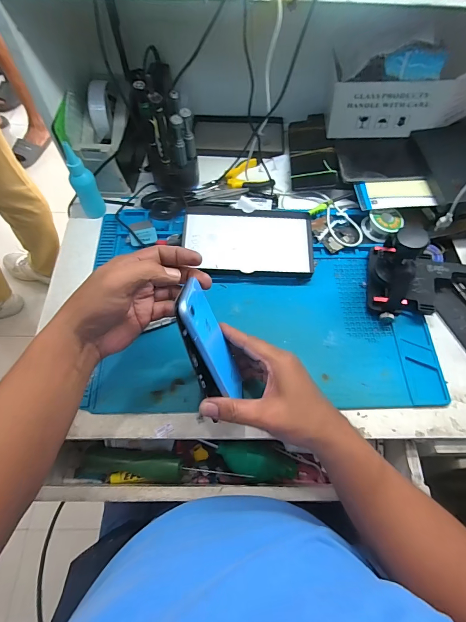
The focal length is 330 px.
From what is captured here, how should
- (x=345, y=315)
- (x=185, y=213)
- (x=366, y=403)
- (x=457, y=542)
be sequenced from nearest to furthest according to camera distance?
(x=457, y=542), (x=366, y=403), (x=345, y=315), (x=185, y=213)

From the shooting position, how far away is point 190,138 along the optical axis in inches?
19.58

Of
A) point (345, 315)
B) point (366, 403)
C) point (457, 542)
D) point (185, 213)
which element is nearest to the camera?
point (457, 542)

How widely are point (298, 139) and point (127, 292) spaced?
1.616 ft

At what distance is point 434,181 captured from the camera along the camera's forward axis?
501mm

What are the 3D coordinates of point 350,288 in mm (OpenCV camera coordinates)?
(176, -34, 492)

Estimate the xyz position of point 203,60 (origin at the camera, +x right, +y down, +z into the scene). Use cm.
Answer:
(-5.2, -44.1, 58.0)

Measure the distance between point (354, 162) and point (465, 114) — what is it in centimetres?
20.4

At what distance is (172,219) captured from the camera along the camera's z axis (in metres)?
0.533

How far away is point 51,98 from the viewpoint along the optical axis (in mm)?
456

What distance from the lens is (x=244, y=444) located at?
428 millimetres

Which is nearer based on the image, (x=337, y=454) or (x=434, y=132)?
(x=337, y=454)

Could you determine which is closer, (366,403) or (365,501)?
(365,501)

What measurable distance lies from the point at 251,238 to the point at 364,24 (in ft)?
1.191

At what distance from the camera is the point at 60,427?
31.6cm

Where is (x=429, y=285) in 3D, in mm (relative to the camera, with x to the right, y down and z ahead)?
(280, -36, 467)

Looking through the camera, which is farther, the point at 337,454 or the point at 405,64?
the point at 405,64

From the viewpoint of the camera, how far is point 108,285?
288mm

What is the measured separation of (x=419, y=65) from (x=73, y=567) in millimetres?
892

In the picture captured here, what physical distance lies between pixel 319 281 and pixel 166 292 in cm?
23.7

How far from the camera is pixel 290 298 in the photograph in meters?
0.482

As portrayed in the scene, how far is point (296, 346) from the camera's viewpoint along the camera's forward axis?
1.479 feet

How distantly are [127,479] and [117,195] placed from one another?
0.438m
